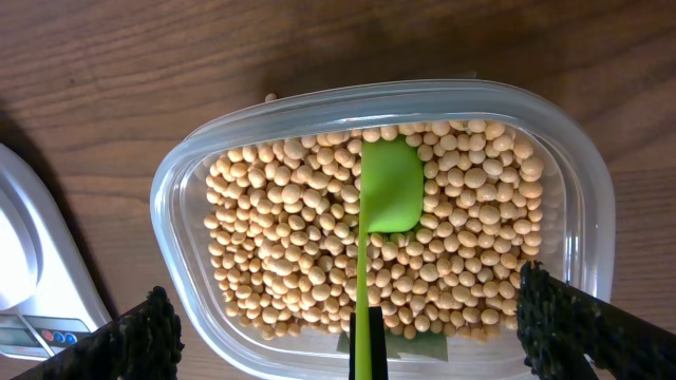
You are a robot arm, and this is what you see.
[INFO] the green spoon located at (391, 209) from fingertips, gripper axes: right: 2.2 cm; up: 0.8 cm; forward: 4.6 cm
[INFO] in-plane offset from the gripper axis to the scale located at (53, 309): left: 22.5 cm; down: 12.9 cm
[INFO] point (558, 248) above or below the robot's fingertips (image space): above
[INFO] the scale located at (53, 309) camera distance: 27.0 cm
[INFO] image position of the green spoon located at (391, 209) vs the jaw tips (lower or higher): higher
